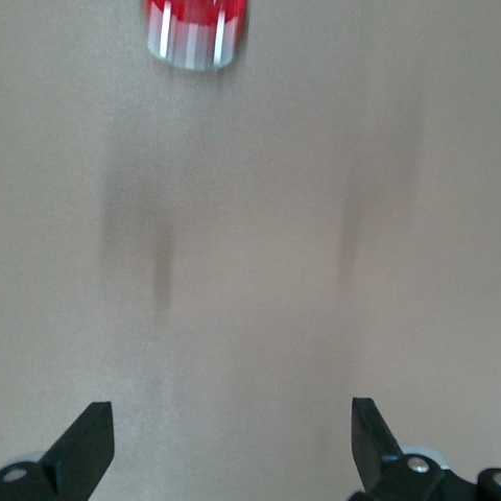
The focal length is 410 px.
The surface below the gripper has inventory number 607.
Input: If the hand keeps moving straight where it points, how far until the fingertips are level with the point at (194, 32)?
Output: 45 mm
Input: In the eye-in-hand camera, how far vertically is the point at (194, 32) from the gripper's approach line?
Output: up: 166 mm
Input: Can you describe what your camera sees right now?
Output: I see a plain, light greyish-beige surface with soft shadows on it. My two black gripper fingers come in from the lower left and lower right corners. At the top edge, part of a shiny object that is red and clear is in view.
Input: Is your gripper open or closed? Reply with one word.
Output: Open
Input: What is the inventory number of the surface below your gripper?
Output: Number 607
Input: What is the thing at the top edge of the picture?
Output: It is a shiny, rounded object with a red part and a clear, ridged end, only partly in view.
